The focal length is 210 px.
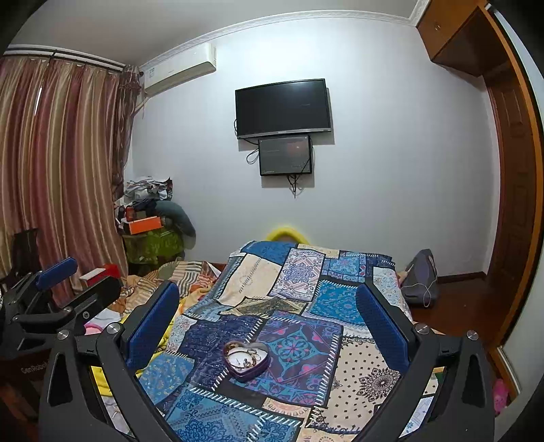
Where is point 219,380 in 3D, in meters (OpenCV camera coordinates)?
(-0.093, 0.315, 0.330)

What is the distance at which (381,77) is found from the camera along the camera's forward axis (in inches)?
46.45

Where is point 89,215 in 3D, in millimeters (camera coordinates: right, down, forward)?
(-1574, -87, 1390)

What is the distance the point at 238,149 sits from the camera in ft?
5.423

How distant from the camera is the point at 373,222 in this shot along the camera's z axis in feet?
4.887

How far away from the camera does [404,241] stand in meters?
1.442

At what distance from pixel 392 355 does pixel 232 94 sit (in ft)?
6.316

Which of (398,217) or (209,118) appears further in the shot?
(209,118)

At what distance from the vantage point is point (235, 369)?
0.338 meters

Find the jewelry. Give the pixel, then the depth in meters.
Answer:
(250,359), 0.374 meters

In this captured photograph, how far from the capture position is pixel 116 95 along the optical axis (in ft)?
5.022

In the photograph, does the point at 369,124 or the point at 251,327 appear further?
the point at 369,124

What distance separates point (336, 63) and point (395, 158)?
909 millimetres

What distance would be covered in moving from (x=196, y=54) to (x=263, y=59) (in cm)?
63.7

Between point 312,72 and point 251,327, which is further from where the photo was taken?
point 312,72

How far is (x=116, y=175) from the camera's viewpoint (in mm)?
1773

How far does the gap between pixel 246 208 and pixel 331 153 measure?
822 mm

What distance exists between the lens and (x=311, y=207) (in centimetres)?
160.4
